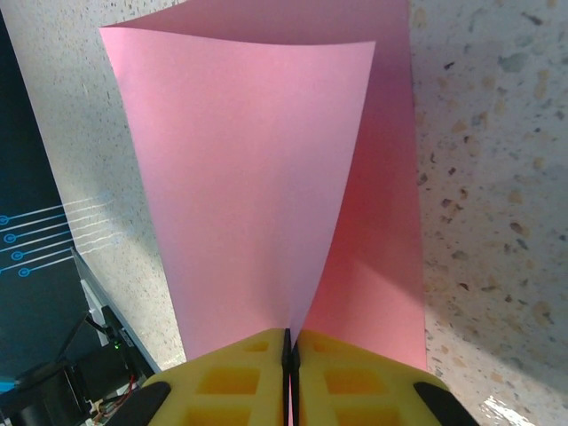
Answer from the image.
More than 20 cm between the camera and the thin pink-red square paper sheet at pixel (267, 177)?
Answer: no
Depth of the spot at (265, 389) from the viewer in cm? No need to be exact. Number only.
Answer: 6
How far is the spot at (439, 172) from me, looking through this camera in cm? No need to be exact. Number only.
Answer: 8
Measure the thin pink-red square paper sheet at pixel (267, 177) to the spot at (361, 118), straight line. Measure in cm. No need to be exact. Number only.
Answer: 3
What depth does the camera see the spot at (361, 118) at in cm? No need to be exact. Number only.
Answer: 9
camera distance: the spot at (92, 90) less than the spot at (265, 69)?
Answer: no
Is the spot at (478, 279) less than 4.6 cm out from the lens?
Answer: no
